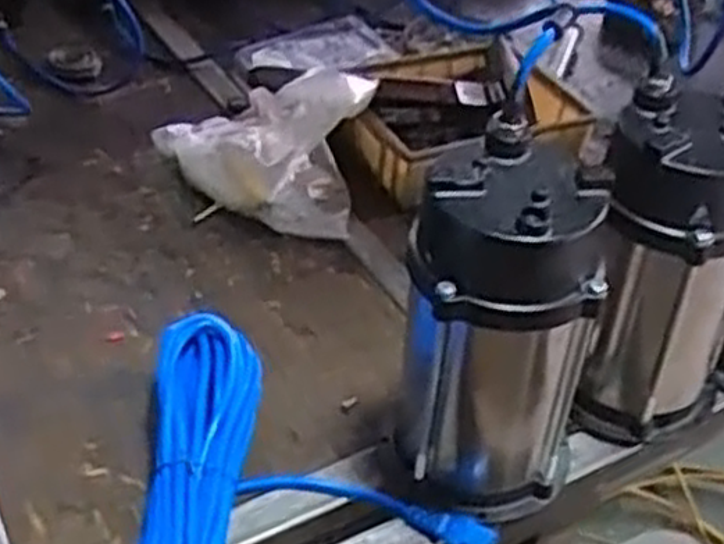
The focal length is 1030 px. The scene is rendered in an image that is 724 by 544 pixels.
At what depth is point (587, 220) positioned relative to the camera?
620 millimetres

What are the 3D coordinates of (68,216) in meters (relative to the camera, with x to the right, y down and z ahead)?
(-0.272, -0.052, 0.971)

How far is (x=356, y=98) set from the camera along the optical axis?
0.945m

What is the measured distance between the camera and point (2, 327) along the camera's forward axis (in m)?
0.860

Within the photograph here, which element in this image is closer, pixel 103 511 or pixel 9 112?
pixel 103 511

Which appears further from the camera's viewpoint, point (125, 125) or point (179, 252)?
point (125, 125)

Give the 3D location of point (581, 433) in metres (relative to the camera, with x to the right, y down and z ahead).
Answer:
(0.174, 0.128, 0.814)

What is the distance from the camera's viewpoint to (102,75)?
1.157 meters

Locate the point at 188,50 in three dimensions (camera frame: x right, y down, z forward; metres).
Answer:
(-0.198, -0.252, 1.189)

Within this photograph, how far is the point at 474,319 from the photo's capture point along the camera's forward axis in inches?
24.51

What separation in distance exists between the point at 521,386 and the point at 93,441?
32.1 cm

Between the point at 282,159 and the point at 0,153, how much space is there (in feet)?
0.963

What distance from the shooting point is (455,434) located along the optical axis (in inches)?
28.08

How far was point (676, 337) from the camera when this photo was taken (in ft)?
2.440

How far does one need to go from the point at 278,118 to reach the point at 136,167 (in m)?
0.159

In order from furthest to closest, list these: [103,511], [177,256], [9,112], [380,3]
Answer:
[380,3], [9,112], [177,256], [103,511]

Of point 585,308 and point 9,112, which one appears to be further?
point 9,112

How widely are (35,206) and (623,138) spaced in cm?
55.3

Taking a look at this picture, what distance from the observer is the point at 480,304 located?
62.0cm

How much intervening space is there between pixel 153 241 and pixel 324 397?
24.2cm

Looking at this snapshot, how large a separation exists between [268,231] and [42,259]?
7.92 inches

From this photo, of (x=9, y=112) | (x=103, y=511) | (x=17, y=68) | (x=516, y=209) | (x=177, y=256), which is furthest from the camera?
(x=17, y=68)

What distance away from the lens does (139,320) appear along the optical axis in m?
0.870
